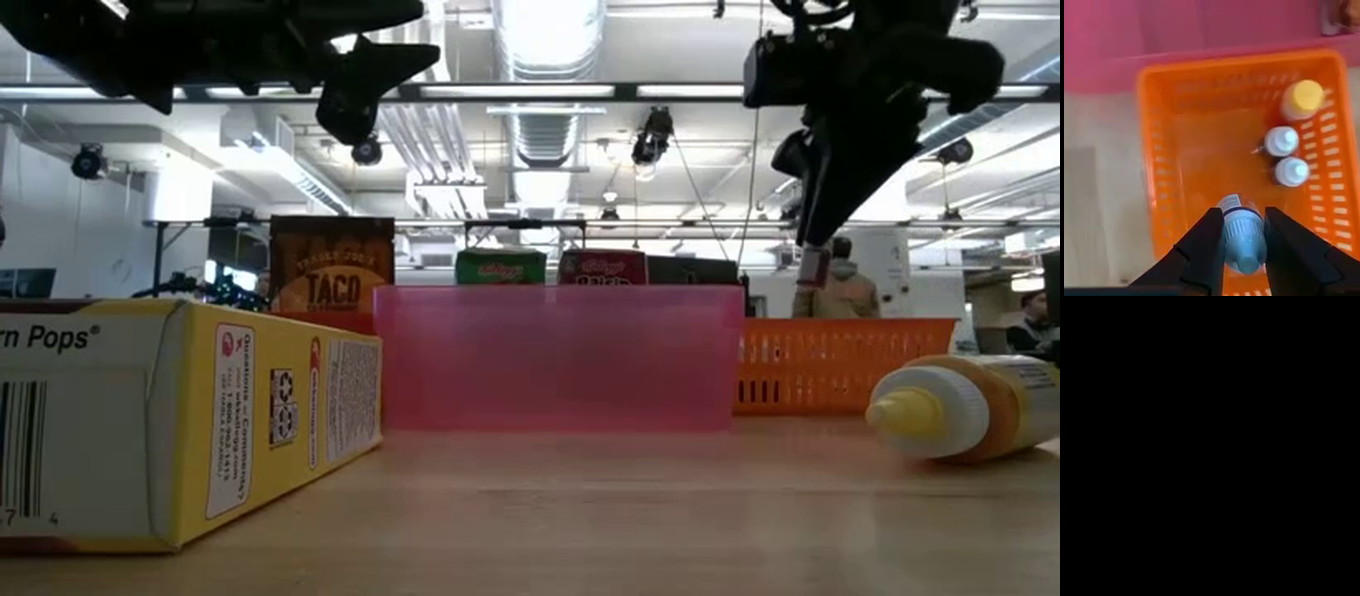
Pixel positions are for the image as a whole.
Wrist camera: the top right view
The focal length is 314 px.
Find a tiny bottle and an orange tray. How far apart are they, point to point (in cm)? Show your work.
Tiny bottle: at (1241, 235), depth ≈ 9.6 cm
Orange tray: at (1155, 193), depth ≈ 16.1 cm
Offset in the image plane ≈ 4.0 cm
Depth offset = 16.1 - 9.6 = 6.5 cm
Straight-line distance = √(offset in the image plane² + depth offset²) = √(4.0² + 6.5²) = 7.6 cm
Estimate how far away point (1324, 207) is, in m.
0.195
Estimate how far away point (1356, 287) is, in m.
0.057
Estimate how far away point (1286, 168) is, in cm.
18.1
